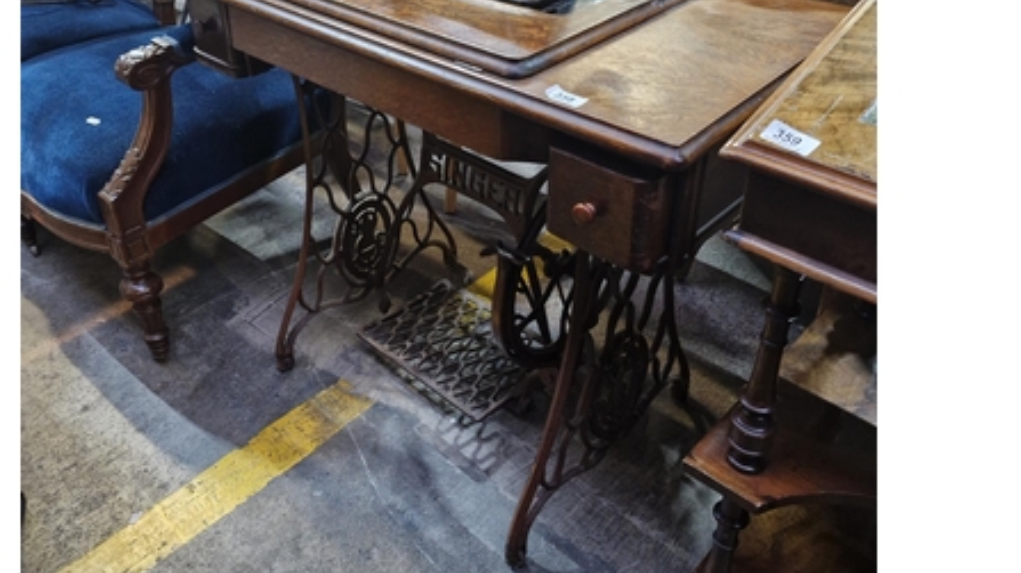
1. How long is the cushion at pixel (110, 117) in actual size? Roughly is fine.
approx. 0.6 metres
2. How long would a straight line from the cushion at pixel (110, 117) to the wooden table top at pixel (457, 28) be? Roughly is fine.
approx. 0.9 metres
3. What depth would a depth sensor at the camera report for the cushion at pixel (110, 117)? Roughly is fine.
approx. 2.2 metres
